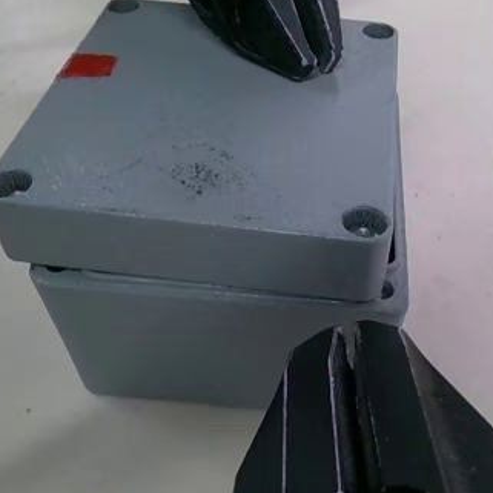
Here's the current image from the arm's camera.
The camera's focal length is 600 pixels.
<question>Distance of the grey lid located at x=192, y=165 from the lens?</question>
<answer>10.3 centimetres</answer>
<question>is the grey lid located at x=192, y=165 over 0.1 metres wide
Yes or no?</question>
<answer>No</answer>
